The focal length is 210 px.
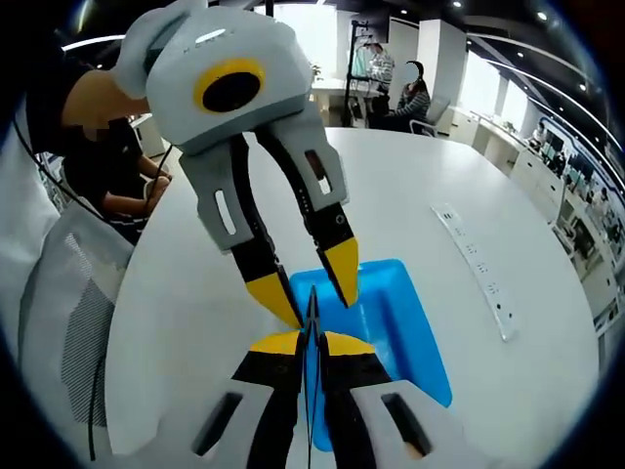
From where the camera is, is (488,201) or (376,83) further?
(376,83)

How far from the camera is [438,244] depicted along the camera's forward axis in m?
0.293

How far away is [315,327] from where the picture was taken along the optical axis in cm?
12.0

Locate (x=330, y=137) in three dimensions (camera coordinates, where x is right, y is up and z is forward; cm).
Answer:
(5.2, 30.8, 57.0)

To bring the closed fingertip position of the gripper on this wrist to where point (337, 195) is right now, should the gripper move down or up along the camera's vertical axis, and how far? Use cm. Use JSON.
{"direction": "up", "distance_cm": 8.7}

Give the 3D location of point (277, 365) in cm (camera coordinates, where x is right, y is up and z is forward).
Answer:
(-1.4, -5.0, 7.0)

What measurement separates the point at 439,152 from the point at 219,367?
795mm

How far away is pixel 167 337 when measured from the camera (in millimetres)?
185

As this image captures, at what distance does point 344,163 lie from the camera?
0.453 metres

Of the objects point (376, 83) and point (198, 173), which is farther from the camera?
point (376, 83)

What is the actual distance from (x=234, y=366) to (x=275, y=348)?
0.140 meters

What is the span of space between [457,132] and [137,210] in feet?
12.044

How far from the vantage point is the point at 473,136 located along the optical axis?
187.5 centimetres

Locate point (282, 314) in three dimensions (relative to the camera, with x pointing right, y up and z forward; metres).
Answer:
(-0.019, -0.047, 0.122)

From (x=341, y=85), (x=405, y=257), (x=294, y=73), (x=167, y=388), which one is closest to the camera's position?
(x=294, y=73)

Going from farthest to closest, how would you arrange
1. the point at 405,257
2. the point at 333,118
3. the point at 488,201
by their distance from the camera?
the point at 333,118, the point at 488,201, the point at 405,257

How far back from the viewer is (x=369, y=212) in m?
0.339

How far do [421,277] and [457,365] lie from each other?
5.28 inches

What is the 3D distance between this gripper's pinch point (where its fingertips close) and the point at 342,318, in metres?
0.099

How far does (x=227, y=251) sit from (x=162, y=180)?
820mm

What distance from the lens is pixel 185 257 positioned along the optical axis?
0.268 meters

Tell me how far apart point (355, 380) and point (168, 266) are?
0.305 meters

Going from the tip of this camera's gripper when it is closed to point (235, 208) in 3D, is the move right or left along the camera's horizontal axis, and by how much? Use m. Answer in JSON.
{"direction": "left", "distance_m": 0.047}

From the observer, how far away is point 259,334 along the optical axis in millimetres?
203

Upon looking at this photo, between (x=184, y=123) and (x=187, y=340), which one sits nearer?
(x=184, y=123)

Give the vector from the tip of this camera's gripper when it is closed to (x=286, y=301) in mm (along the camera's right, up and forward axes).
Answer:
(-20, 24, -6)

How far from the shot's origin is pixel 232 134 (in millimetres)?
95
